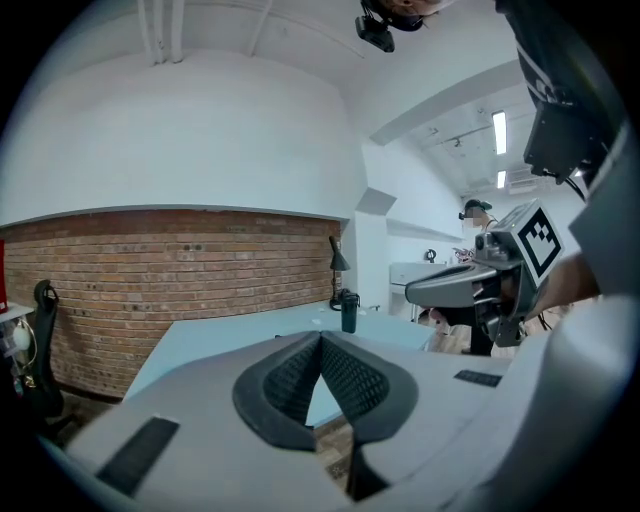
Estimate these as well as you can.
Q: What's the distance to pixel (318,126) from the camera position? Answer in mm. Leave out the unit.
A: 1039
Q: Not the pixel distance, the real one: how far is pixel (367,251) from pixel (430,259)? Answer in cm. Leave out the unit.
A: 190.6
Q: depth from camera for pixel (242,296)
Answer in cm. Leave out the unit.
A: 87.4
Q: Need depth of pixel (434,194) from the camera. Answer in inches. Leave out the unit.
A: 94.9
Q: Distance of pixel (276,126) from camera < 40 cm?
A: no
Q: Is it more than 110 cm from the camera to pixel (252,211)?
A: no
